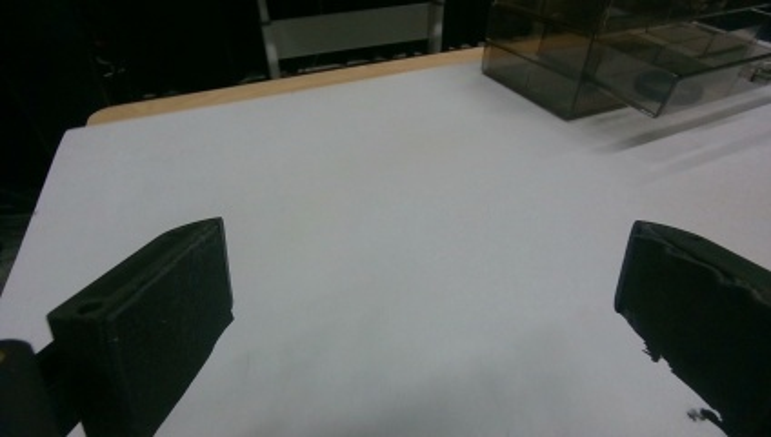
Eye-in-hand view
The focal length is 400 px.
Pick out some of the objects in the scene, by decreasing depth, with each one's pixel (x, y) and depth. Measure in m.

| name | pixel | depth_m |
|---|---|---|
| gray metal frame | [379, 26] | 1.504 |
| transparent acrylic drawer box | [573, 59] | 0.320 |

